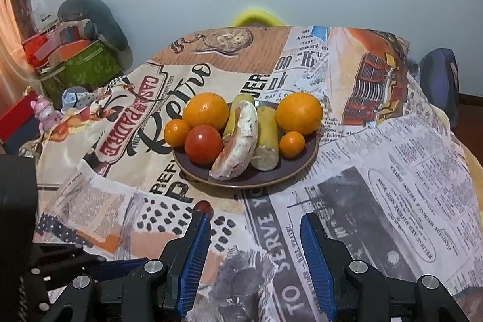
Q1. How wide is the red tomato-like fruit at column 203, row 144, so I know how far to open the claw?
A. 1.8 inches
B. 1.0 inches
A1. A

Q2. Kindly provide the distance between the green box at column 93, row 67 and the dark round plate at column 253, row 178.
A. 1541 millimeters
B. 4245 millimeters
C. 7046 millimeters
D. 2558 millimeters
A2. A

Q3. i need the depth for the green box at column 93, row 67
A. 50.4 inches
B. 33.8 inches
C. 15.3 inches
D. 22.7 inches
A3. A

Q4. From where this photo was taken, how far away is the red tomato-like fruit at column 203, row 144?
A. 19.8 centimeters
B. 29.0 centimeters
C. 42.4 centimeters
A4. B

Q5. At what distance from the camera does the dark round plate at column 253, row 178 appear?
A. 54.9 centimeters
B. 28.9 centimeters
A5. B

